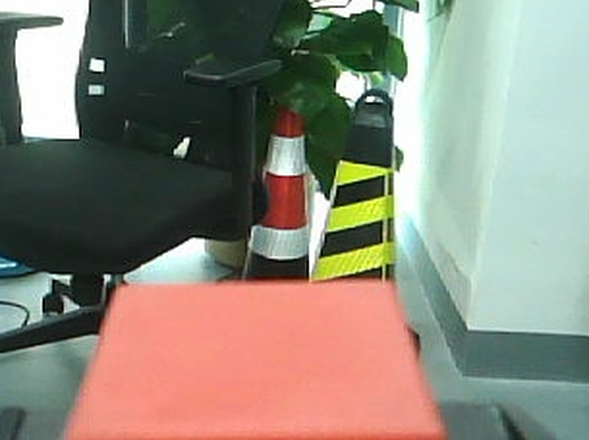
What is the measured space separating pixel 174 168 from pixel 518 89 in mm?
674

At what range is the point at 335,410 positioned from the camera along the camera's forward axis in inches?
3.15

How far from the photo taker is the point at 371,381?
85 mm

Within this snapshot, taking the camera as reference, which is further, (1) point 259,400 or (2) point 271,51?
(2) point 271,51

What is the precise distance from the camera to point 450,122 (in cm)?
223.4

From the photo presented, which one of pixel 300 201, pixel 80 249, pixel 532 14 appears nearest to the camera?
pixel 80 249

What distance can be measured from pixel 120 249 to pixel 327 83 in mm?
739

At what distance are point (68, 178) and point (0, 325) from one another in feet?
1.881

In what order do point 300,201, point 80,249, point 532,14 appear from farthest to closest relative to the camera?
point 300,201 → point 532,14 → point 80,249

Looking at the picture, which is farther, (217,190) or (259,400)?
(217,190)

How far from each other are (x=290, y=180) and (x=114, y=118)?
417 mm

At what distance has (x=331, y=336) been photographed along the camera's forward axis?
3.57 inches

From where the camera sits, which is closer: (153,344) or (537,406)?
(153,344)

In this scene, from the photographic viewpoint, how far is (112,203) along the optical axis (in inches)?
64.17

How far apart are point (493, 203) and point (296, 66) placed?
0.502 metres

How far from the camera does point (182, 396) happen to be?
81 millimetres

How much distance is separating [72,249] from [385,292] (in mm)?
1459

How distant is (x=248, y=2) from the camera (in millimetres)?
1821

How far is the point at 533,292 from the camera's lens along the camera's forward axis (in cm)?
199.3

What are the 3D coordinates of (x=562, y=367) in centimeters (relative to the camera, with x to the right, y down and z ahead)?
(56.3, 31.1, 204.9)

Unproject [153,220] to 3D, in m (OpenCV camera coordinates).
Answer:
(-0.235, 0.001, 1.579)

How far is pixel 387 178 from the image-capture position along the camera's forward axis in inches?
74.53

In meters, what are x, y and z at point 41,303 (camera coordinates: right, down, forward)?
(-0.604, 0.201, 2.254)
